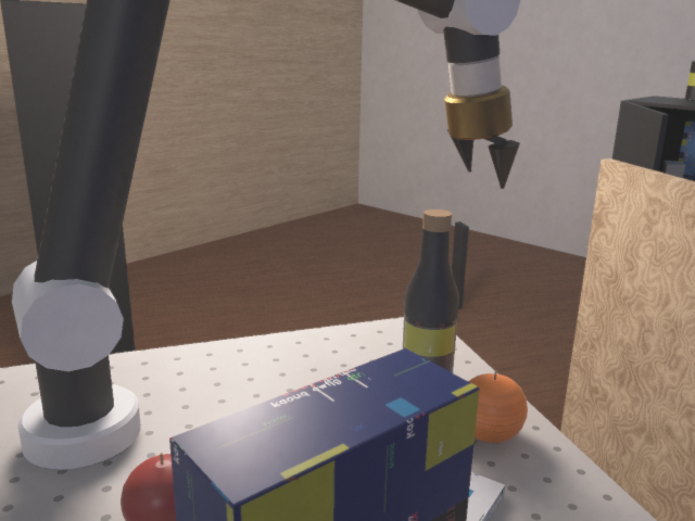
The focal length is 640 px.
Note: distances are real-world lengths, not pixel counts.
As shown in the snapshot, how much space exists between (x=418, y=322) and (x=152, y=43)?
14.81 inches

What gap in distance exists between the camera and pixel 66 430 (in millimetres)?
638

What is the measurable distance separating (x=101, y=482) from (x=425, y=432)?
40.0 cm

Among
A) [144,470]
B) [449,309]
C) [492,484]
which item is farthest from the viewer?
[449,309]

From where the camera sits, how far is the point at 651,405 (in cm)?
95.7

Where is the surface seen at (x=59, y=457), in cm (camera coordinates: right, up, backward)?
(-27.2, -18.7, -62.7)

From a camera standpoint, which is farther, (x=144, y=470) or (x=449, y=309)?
(x=449, y=309)

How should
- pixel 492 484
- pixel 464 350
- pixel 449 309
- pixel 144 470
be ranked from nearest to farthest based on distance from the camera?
pixel 144 470 < pixel 492 484 < pixel 449 309 < pixel 464 350

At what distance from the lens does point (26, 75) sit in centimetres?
210.8

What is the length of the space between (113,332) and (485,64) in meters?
0.510

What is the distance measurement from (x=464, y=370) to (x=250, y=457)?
0.558 metres

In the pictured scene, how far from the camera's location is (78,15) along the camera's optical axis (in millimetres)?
2098

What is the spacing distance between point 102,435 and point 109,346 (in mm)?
90

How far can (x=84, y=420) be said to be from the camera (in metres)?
0.645

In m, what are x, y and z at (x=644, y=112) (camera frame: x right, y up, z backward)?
(0.784, 0.391, -1.652)

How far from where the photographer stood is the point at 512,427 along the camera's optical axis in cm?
64.9

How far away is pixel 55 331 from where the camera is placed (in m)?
0.592

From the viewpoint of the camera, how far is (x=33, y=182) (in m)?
2.215

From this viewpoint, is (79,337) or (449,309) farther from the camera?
(449,309)

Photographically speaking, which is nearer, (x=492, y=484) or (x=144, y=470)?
(x=144, y=470)

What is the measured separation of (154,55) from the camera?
1.931 feet

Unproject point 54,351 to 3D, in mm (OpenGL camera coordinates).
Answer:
(-263, -82, -597)

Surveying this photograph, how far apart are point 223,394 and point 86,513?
216mm
